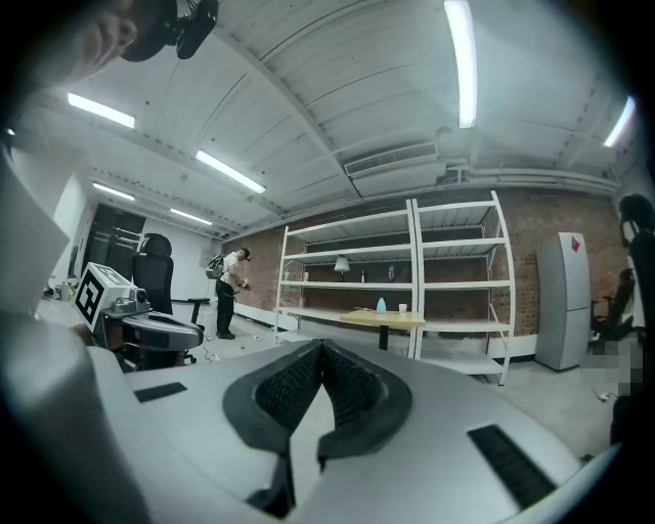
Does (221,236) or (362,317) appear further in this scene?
(221,236)

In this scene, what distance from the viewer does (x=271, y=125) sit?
152.6 cm

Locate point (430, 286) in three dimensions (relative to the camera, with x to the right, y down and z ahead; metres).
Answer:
(1.042, 0.222, 1.326)

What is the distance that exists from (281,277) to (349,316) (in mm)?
1572

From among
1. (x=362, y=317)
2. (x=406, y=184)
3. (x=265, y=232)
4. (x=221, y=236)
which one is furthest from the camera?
(x=221, y=236)

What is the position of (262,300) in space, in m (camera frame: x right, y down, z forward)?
(-1.454, 0.891, 3.528)

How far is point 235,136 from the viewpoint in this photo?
162.8 cm

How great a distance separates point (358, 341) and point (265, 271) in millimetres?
2643

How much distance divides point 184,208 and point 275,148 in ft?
10.748

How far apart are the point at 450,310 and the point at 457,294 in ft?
0.768

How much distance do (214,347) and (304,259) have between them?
73.49 inches

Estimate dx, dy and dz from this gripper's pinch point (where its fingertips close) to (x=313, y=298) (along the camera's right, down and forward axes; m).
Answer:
(-0.168, 0.593, 2.700)

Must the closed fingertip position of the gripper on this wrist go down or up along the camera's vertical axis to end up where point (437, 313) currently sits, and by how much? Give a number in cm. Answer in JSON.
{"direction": "down", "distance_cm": 61.7}

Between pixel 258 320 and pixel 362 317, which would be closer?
pixel 362 317

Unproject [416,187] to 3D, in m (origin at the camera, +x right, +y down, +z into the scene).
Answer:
(1.456, -1.186, 2.080)

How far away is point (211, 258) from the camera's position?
5.165 metres

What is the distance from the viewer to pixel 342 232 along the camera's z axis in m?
2.406

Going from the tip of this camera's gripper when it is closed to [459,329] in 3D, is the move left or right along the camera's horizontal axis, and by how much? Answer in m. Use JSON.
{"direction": "right", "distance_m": 1.259}

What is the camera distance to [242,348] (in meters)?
1.861

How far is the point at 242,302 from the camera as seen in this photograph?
13.098 feet

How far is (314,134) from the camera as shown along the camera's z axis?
1526 mm

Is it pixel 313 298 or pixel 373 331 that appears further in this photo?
pixel 313 298

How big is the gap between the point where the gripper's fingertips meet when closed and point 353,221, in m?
1.988

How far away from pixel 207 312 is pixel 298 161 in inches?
168.27

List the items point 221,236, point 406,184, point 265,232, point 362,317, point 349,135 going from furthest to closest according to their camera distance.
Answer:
1. point 221,236
2. point 265,232
3. point 406,184
4. point 349,135
5. point 362,317

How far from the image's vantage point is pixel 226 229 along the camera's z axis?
193.70 inches

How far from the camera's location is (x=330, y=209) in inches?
117.79
